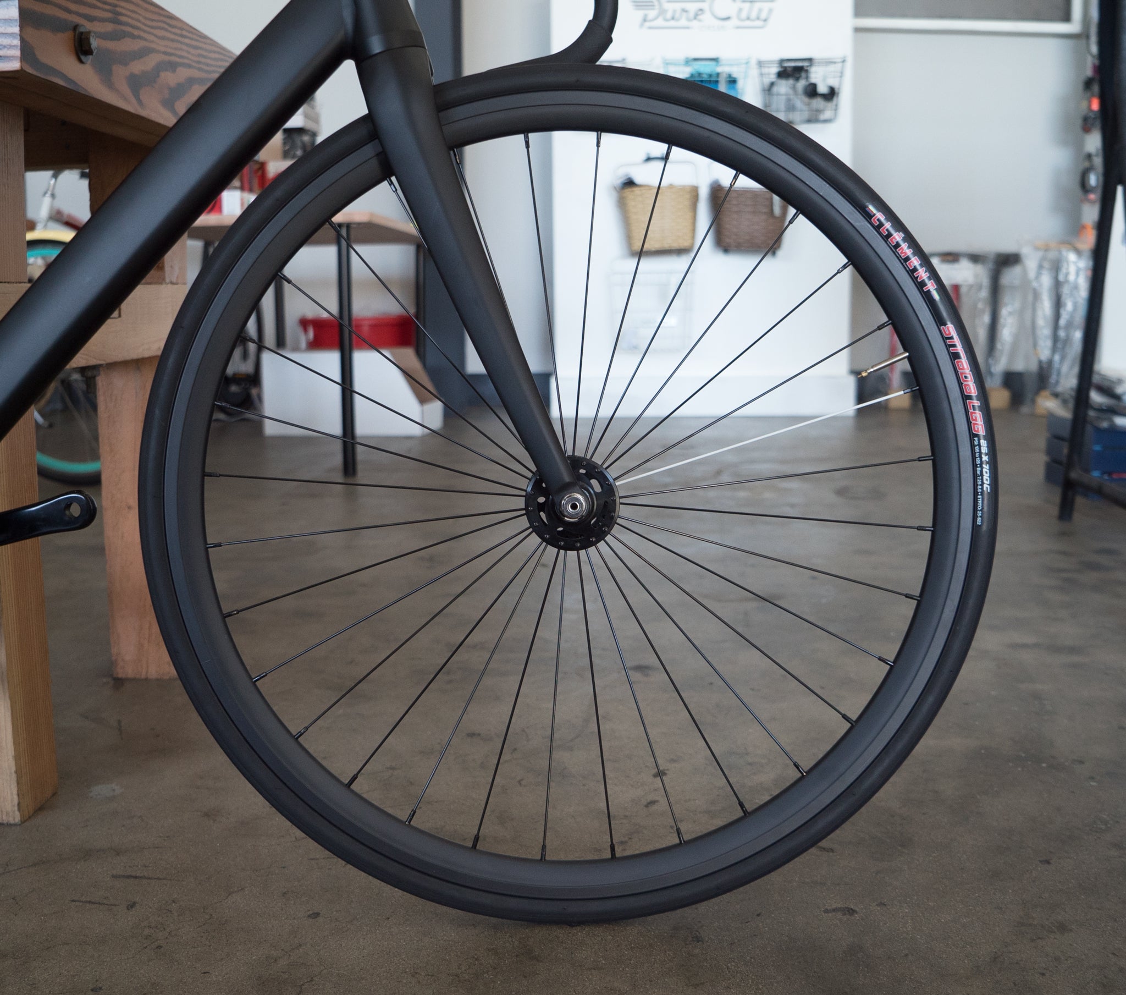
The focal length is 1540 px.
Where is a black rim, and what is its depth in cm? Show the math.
Position in the image: (624, 870)
Opposite edges: (331, 143), (782, 859)
Apparent size = sqrt((782 - 331)^2 + (859 - 143)^2) = 846 px
Physical size ≈ 62.3 cm
Depth = focal length * physical size / apparent size = 1540 * 62.3 / 846 = 113.4 cm
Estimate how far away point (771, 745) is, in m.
1.346
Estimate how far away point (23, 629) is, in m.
1.271
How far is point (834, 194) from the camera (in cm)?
113.0
